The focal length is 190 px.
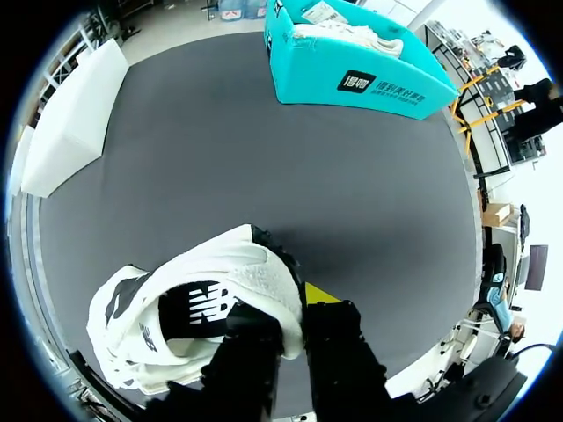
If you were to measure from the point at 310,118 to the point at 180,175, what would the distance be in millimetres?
242

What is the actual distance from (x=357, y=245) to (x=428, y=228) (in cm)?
20.5

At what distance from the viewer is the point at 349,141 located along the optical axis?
313 millimetres

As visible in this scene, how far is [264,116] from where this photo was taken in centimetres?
28.3

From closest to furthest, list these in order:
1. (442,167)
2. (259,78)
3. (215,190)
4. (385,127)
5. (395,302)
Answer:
(215,190) → (259,78) → (395,302) → (385,127) → (442,167)

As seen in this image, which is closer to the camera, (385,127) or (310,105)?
(310,105)

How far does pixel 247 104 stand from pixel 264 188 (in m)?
0.163

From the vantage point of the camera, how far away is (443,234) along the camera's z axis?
354 millimetres

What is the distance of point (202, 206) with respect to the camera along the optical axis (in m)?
0.253

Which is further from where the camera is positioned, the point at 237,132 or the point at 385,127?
the point at 385,127

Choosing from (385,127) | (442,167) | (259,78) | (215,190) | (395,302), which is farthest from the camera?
(442,167)

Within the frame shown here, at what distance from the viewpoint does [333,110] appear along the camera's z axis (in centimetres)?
31.3

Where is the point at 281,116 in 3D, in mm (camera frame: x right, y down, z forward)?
(-24, -175, 289)

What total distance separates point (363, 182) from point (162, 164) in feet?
1.153

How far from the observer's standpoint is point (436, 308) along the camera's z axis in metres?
0.339

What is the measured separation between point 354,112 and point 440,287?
472 mm

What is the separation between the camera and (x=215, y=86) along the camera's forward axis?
268 millimetres

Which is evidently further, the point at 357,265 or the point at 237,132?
the point at 357,265

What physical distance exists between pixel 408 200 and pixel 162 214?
1.495 ft

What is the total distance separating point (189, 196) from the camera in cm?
24.9

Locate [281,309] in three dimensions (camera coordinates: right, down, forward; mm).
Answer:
(-6, 42, 75)

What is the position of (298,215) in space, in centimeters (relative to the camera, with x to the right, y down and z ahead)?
(0.6, -0.1, 28.1)

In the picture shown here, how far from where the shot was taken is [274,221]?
27.3 cm
